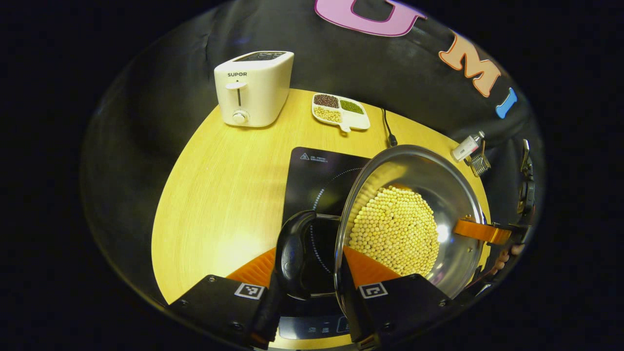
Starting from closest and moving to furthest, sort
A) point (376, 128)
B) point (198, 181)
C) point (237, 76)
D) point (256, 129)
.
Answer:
point (237, 76) < point (198, 181) < point (256, 129) < point (376, 128)

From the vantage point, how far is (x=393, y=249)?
0.17 meters

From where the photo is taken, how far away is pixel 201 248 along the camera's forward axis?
0.541 ft

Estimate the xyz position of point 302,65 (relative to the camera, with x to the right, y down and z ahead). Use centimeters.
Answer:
(-3.0, -36.8, 33.7)

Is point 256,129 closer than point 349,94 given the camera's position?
Yes

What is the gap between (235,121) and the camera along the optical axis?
0.27 meters

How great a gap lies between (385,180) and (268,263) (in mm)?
193

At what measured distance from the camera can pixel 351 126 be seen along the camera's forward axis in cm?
33.8

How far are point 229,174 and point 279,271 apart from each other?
0.20 m

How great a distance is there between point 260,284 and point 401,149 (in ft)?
0.69

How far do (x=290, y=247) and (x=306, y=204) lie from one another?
0.10 metres

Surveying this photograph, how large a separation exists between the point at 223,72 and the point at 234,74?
0.073ft

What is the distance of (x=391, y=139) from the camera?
1.113 ft

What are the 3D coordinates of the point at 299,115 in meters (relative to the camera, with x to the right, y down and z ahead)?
(-0.031, -0.168, 0.344)

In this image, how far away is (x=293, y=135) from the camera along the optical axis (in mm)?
306

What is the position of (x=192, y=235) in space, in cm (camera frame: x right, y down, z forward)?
(-18.5, 10.1, 17.0)

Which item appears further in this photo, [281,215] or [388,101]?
[388,101]

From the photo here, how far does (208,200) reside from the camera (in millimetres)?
205

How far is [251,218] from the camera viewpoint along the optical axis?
0.21m

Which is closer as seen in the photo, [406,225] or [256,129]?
[406,225]

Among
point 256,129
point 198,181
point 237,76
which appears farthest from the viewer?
point 256,129

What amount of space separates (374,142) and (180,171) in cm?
42.1

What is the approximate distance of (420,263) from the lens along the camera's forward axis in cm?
16.4
